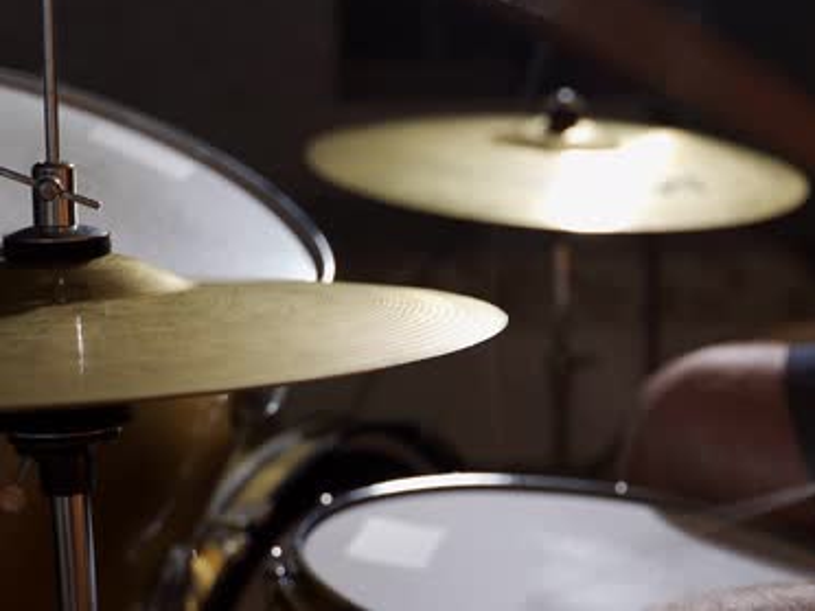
The length of the cymbal at (561,174) is what? 0.46 m.
Depth reading at the cymbal at (561,174)? 1.92 m.
